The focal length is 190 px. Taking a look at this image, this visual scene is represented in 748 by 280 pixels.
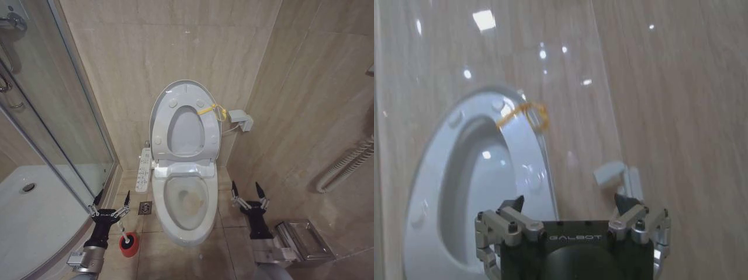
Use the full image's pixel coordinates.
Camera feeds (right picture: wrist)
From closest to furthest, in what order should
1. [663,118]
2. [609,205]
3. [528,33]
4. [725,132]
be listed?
1. [725,132]
2. [663,118]
3. [609,205]
4. [528,33]

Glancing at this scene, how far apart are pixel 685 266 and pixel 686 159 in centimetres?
21.6

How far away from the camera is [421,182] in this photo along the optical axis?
0.490 meters

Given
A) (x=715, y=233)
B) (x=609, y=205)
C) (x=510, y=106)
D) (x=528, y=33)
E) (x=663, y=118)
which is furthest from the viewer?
(x=528, y=33)

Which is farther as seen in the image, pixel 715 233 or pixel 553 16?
pixel 553 16

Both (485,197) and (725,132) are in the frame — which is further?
(485,197)

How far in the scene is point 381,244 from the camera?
0.782 m

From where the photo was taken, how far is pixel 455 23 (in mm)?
913

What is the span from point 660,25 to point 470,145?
1.845 ft

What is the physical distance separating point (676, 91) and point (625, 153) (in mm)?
388

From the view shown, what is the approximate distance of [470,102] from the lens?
0.561 m

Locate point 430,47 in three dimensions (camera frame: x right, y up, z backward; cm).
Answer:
(-63.5, 34.1, -90.0)

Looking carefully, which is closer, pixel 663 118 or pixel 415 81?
pixel 663 118

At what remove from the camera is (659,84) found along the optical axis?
47.8cm

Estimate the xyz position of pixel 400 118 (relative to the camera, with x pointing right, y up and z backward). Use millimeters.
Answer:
(-742, 81, -860)

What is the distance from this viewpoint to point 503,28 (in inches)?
35.77

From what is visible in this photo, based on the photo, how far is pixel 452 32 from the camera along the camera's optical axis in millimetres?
907

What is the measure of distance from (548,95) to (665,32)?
529mm

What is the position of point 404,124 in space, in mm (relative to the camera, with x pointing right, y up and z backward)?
(-722, 58, -855)

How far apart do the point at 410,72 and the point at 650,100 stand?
1045mm

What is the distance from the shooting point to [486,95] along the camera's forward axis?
56.4 centimetres

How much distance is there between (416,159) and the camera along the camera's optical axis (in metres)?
0.831

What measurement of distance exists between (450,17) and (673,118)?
1027 millimetres
